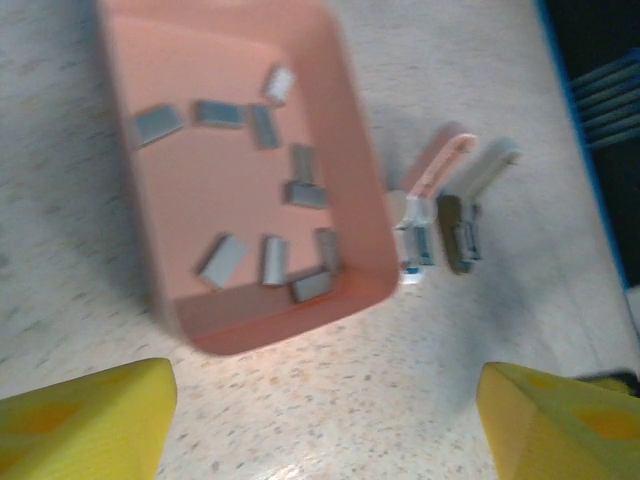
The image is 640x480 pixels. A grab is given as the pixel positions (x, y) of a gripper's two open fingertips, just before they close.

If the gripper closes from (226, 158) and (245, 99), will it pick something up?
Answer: No

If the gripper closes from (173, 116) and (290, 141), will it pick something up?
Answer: No

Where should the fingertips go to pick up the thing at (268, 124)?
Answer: [[226, 89], [246, 166]]

